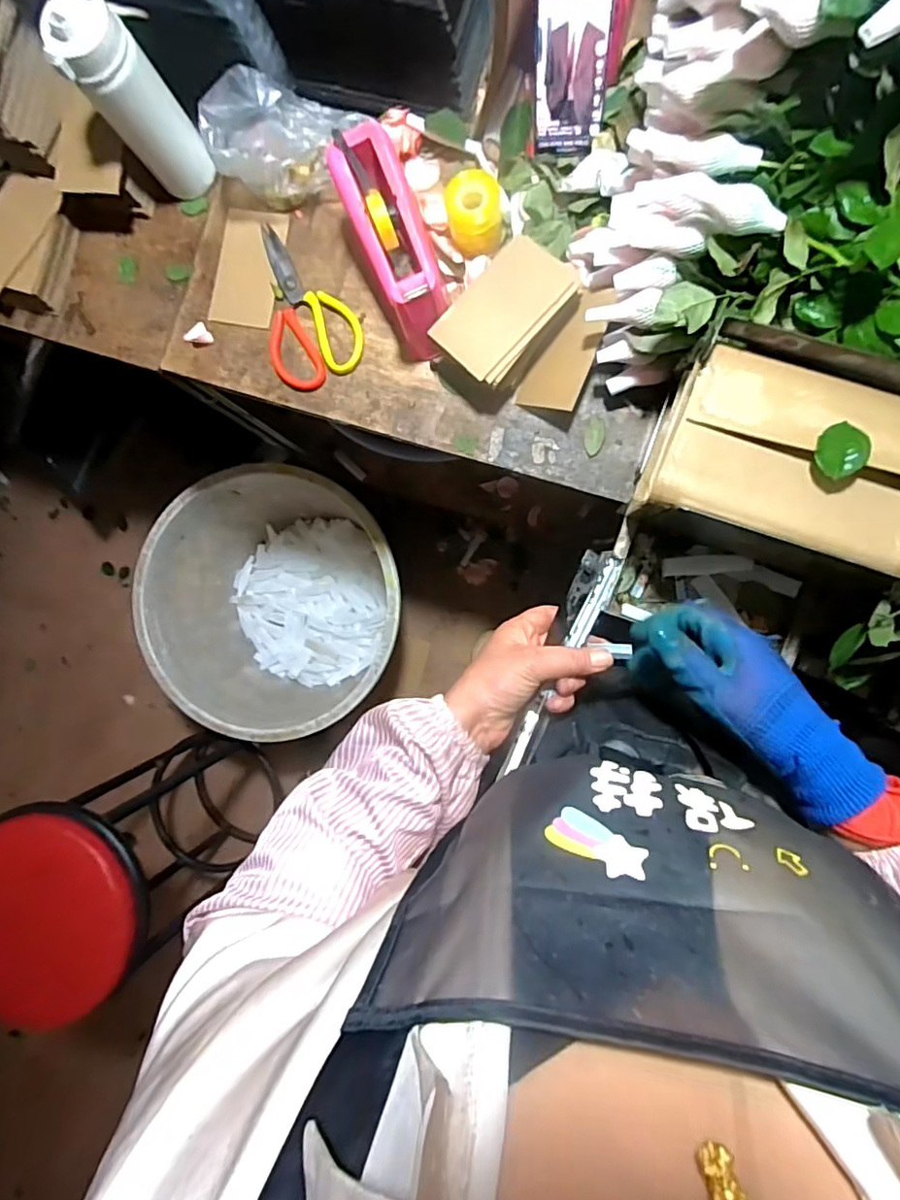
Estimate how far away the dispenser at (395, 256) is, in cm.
59.3
